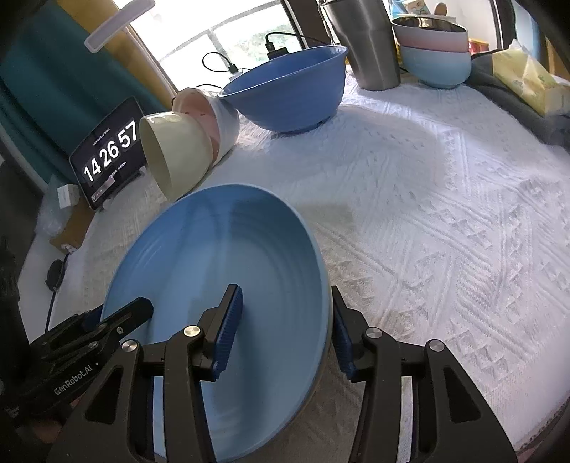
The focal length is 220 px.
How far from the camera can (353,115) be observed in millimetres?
228

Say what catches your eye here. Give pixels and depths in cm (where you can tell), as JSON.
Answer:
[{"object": "big blue bowl", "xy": [292, 96], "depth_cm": 17.7}, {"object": "steel tumbler", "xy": [367, 43]}, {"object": "large blue plate", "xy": [214, 249], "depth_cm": 16.6}, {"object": "cream bowl", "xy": [178, 157], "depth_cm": 19.9}, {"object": "tissue pack", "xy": [531, 82]}]

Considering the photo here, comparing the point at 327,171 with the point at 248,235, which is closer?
the point at 248,235

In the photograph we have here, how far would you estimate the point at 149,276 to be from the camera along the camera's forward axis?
0.171 meters

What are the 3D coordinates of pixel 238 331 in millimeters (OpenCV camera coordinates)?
(-26, 60, 123)

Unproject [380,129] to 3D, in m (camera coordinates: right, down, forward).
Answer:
(0.104, -0.108, 0.195)

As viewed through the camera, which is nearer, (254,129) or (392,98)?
(392,98)

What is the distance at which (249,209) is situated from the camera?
0.154 meters

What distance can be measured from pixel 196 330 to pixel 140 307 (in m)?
0.099

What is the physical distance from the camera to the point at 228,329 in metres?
0.088

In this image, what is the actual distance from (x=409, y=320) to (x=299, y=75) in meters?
0.201

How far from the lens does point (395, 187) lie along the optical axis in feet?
0.491

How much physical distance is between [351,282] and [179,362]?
0.102 m

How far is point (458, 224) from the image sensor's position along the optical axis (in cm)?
11.2

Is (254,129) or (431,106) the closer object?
(431,106)

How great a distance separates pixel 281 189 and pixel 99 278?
0.995ft

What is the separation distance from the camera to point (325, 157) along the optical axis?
20.0cm

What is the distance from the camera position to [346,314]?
88mm
